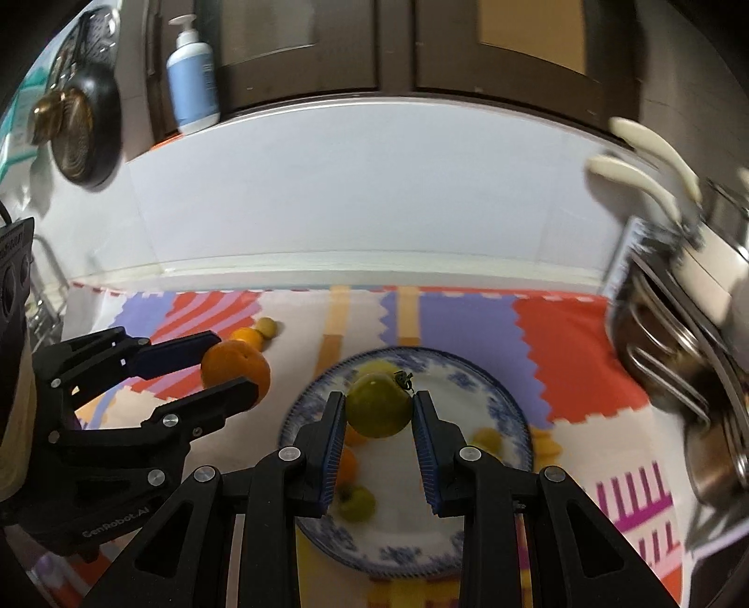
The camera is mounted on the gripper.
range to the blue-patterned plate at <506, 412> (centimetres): 23.9
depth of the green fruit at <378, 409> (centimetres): 11.0
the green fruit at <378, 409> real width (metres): 0.027
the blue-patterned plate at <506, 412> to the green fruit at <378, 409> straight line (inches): 7.1
